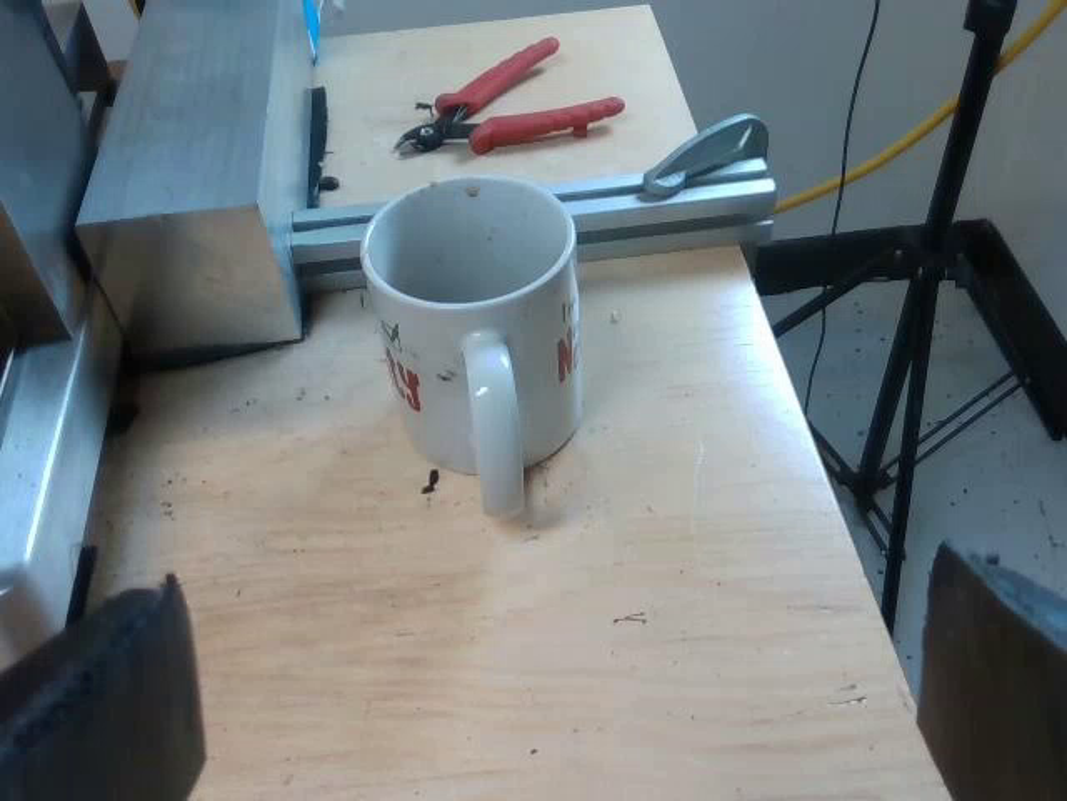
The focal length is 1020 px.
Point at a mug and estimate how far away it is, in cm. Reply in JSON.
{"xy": [475, 317], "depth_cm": 36.4}
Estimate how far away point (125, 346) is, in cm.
48.2
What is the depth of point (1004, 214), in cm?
152.7
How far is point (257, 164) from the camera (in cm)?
46.0
